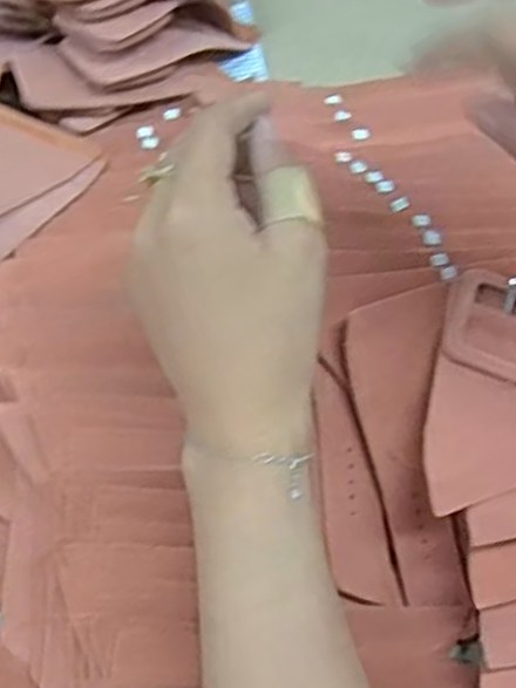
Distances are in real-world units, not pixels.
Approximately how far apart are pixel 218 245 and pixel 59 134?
0.197 metres

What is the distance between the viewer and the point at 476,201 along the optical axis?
440mm

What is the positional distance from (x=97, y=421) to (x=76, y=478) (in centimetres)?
2.6

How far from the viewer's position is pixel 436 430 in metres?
0.359

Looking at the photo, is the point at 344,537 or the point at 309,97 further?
the point at 309,97

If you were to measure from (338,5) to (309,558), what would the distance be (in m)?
0.357

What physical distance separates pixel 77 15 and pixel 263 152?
7.25 inches

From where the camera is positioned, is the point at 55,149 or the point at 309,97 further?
the point at 309,97

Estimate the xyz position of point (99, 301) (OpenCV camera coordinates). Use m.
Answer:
(-0.073, -0.019, 0.380)

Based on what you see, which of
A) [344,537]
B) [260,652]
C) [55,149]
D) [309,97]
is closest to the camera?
[260,652]

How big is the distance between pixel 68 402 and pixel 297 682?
0.150 m

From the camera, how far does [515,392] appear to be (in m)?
0.374

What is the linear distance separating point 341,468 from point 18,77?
268mm

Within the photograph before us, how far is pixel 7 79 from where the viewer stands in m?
0.444

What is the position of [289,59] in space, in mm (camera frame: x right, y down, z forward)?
(18, -167, 502)

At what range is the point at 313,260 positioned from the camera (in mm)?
302

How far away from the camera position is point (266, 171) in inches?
12.16

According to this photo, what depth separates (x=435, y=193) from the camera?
44.6 centimetres

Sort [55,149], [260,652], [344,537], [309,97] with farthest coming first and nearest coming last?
1. [309,97]
2. [55,149]
3. [344,537]
4. [260,652]

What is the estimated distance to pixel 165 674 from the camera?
0.338 m

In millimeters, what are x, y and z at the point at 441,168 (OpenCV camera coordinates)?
(97, -92, 451)

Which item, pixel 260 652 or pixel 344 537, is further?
pixel 344 537

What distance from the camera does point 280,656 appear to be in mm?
283
